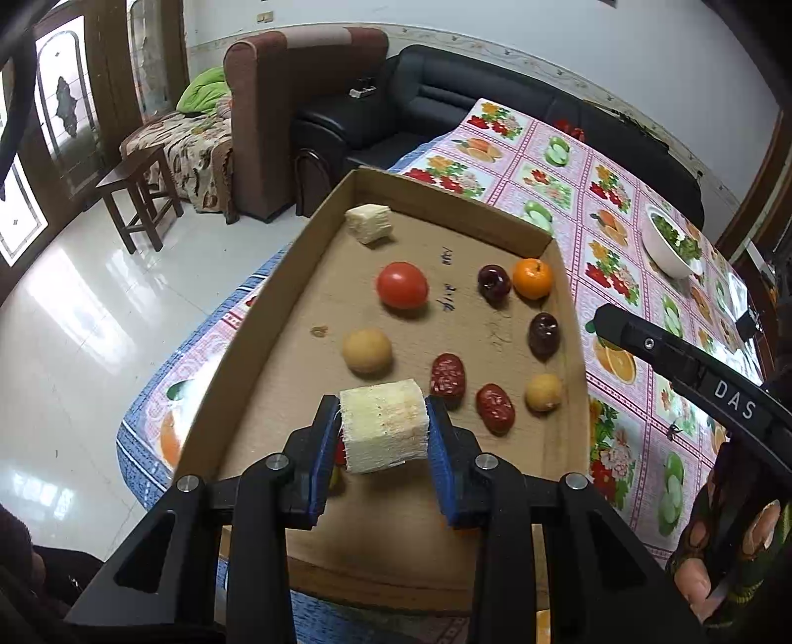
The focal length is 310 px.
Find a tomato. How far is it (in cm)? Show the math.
Pixel: (402, 285)
Endpoints: (376, 285), (427, 285)
Span in the image = 427 - 376 = 51 px
Physical span ≈ 3.4 cm
Depth = focal length · physical span / span in the image = 310 · 3.4 / 51 = 20.7 cm
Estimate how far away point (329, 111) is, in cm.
105.9
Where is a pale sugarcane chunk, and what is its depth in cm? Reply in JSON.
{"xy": [384, 426], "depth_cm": 10.4}
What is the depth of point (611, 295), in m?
0.279
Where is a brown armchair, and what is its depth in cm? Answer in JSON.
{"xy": [297, 99], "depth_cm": 101.3}
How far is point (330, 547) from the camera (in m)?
0.127
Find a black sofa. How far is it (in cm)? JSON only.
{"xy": [446, 99], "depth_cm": 117.4}
